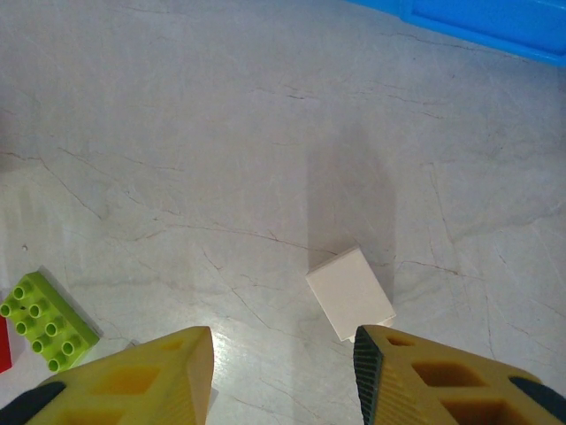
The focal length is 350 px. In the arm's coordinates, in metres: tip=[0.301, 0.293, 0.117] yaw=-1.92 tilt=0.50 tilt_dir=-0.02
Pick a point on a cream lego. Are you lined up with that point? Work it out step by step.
Cream lego: pixel (350, 303)
Where the gripper would land: (313, 283)
Gap right in the image ≈ 0.019 m
Gap up in the image ≈ -0.010 m
Image right, in the arm's axes = (cos(yaw), sin(yaw)) = (cos(-1.92), sin(-1.92)) = (-0.342, -0.940)
Image up, in the arm's axes = (-sin(yaw), cos(yaw)) = (0.940, -0.342)
Move = gap right × image right + gap up × image up = 0.019 × (-0.342, -0.940) + (-0.010) × (0.940, -0.342) = (-0.016, -0.014) m
New position = tip + move = (0.301, 0.293) + (-0.016, -0.014) = (0.285, 0.279) m
Distance to move = √((-0.016)² + (-0.014)²) = 0.021 m
Lined up (within 0.02 m)? 0.021 ≥ 0.02, so no
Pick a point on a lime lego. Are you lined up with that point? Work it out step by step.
Lime lego: pixel (49, 321)
Where the gripper would land: (313, 283)
Gap right in the image ≈ -0.170 m
Gap up in the image ≈ -0.031 m
Image right, in the arm's axes = (cos(yaw), sin(yaw)) = (cos(-1.92), sin(-1.92)) = (-0.342, -0.940)
Image up, in the arm's axes = (-sin(yaw), cos(yaw)) = (0.940, -0.342)
Move = gap right × image right + gap up × image up = -0.170 × (-0.342, -0.940) + (-0.031) × (0.940, -0.342) = (0.029, 0.170) m
New position = tip + move = (0.301, 0.293) + (0.029, 0.170) = (0.330, 0.463) m
Distance to move = √(0.029² + 0.170²) = 0.172 m
Lined up (within 0.02 m)? 0.172 ≥ 0.02, so no
